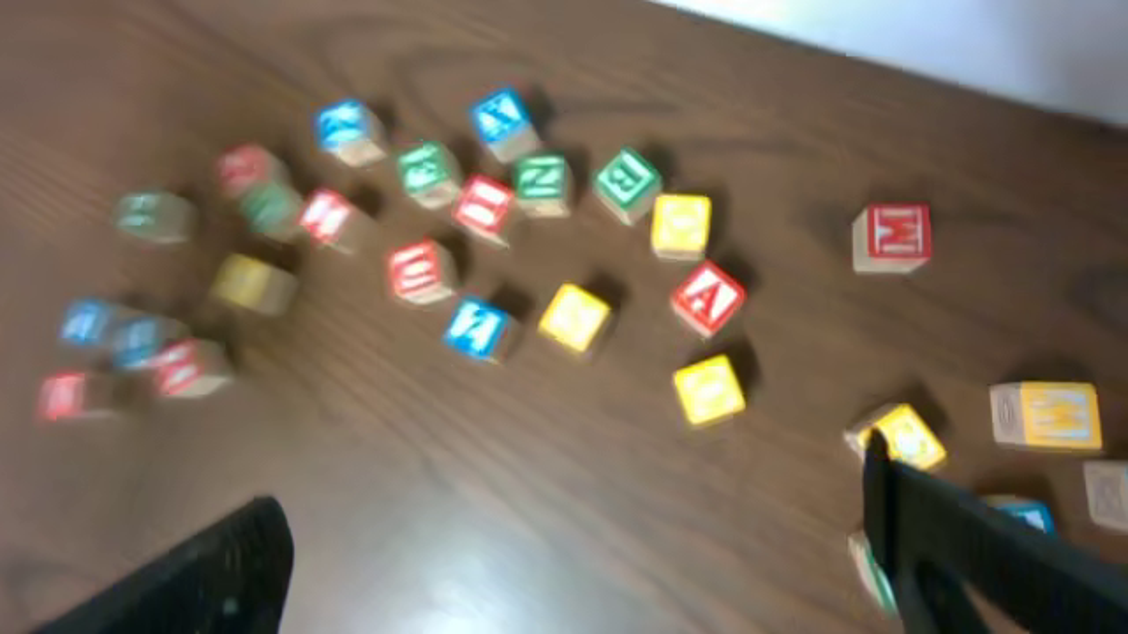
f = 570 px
If the two objects switched spots, which would shift right in the camera's view, the yellow block near column 707, row 384 or the blue block near column 480, row 323?
=> the blue block
If someone pokes the left side of the blue block near column 480, row 323 from the camera's perspective, does it slide farther or closer with respect to the yellow block near column 707, row 384?
=> closer
